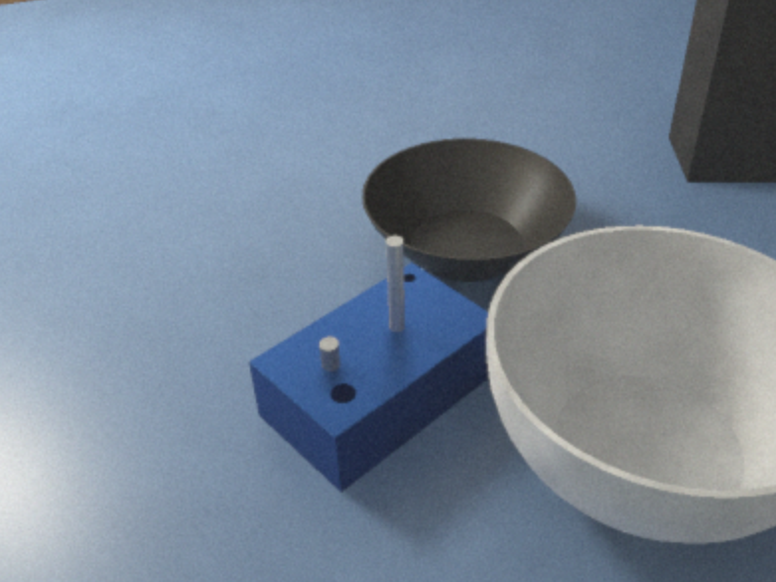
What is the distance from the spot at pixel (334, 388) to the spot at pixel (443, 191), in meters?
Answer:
0.210
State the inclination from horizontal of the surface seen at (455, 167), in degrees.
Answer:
55
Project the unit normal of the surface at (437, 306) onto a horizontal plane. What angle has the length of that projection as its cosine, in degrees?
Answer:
90
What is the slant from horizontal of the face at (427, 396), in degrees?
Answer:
90
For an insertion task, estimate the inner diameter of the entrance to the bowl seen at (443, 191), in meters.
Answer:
0.128
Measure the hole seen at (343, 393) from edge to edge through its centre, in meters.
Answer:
0.012
